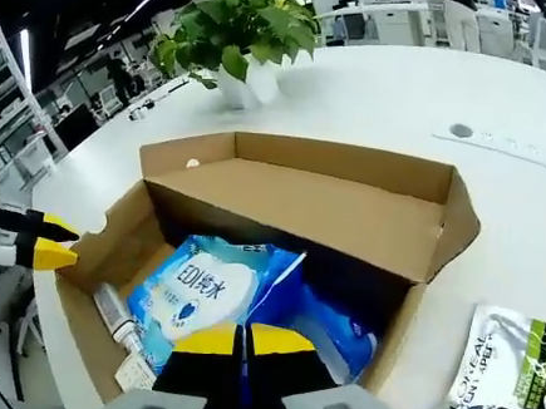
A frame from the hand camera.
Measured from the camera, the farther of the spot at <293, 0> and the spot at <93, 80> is the spot at <93, 80>.
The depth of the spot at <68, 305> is 0.169m.
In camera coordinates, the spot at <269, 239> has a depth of 0.173m.
